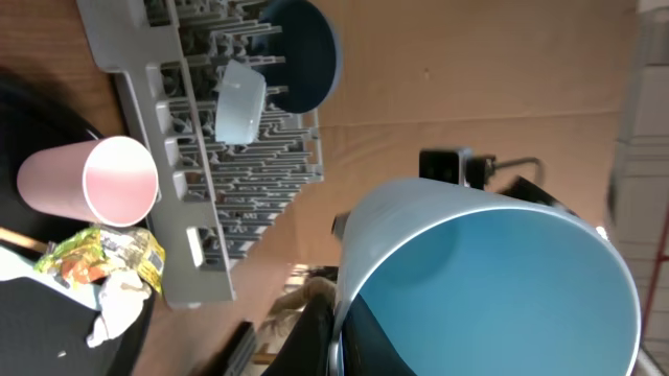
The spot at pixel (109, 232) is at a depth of 34 centimeters.
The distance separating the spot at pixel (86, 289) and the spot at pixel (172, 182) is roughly 14 centimeters.
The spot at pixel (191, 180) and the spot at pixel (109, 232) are 10 centimeters apart.
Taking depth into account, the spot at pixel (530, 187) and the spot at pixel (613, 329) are 25 centimeters apart.
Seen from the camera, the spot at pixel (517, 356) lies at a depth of 12 centimeters.
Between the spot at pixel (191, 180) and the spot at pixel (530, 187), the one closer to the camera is the spot at pixel (530, 187).
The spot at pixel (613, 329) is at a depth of 10 centimeters.
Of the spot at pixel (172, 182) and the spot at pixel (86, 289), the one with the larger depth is the spot at pixel (172, 182).
